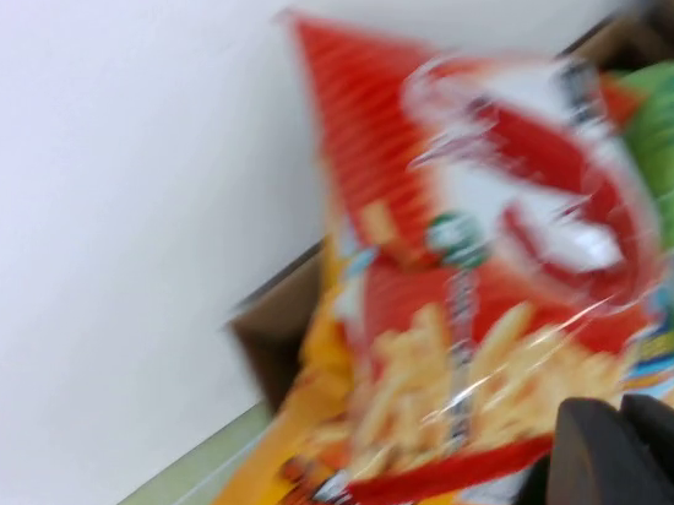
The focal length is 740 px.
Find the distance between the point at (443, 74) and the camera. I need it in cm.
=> 28.2
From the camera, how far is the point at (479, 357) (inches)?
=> 10.6
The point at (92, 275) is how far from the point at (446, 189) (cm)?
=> 22.5
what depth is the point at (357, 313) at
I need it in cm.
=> 30.4
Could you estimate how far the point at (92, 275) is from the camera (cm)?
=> 41.5
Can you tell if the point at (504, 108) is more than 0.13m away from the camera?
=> yep
